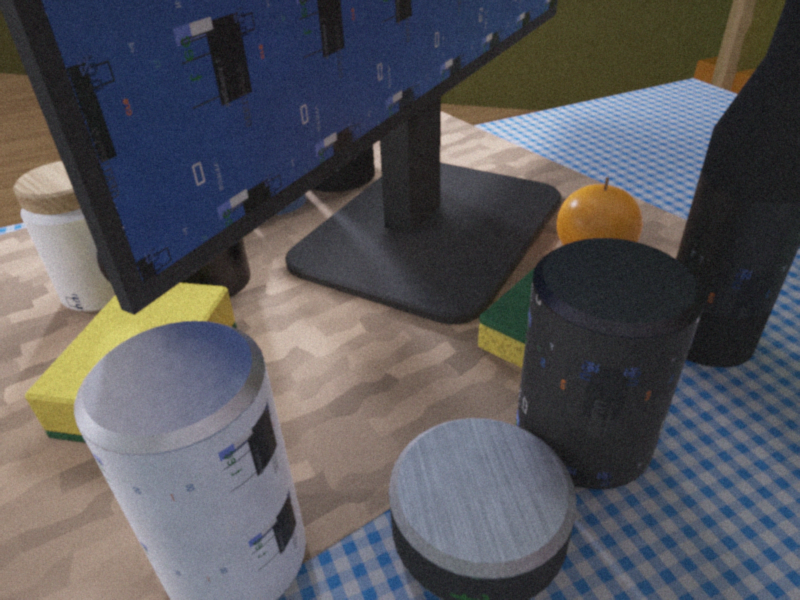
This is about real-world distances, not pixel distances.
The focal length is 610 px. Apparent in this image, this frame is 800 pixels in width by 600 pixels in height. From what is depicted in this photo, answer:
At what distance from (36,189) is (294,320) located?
0.186 metres

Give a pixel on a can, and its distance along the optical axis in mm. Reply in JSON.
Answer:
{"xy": [197, 459], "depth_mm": 200}

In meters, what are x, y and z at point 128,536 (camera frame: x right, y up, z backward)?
(-0.134, -0.117, -0.302)

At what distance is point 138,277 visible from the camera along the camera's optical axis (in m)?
0.254

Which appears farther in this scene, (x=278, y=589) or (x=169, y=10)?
(x=278, y=589)

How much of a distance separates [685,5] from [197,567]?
9.395ft

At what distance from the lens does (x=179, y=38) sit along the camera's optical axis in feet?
0.783

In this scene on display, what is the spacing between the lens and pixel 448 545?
25.4cm

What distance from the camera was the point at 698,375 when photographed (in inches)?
14.79

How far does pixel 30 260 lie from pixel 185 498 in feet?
1.293

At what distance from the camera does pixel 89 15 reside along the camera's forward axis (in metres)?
0.205

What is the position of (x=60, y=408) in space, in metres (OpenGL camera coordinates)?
(-0.185, -0.059, -0.332)

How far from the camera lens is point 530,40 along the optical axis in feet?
8.916

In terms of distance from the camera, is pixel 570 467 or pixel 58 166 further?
pixel 58 166

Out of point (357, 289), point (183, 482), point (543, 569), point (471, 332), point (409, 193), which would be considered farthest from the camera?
point (409, 193)

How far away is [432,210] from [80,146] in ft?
1.119

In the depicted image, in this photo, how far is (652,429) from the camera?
289 mm

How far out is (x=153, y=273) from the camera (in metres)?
0.260
